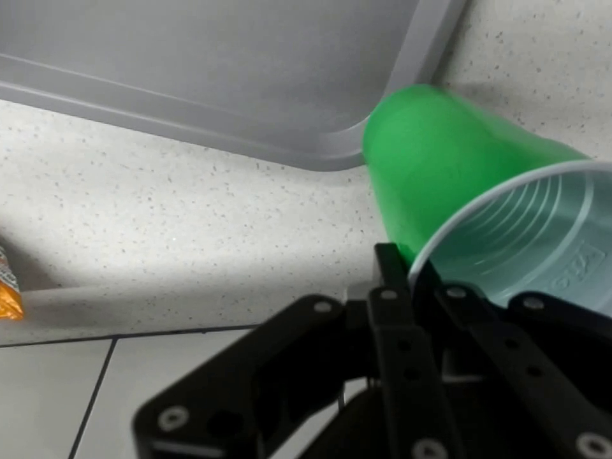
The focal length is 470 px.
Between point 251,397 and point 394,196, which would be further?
point 394,196

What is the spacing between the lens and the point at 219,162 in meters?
0.322

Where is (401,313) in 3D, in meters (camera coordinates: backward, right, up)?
(-0.113, 0.023, -0.021)

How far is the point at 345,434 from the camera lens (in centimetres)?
8.3

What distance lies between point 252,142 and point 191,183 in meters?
0.064

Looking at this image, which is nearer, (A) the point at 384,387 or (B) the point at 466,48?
(A) the point at 384,387

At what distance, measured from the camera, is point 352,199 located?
1.124 ft

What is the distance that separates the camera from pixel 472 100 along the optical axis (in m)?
0.295

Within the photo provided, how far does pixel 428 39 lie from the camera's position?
0.865ft

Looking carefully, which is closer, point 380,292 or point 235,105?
point 380,292

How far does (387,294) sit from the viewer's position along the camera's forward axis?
4.89 inches

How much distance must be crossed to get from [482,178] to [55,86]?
0.253 metres

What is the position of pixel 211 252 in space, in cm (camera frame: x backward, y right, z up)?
(-37.2, -7.5, -1.8)

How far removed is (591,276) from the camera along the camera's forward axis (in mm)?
174

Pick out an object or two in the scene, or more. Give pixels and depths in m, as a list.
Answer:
- grey tray (189, 64): 0.277 m
- green cup (449, 159): 0.154 m

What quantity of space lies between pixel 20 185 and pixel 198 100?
149 mm

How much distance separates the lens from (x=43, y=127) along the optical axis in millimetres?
304

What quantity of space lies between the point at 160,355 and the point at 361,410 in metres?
0.363
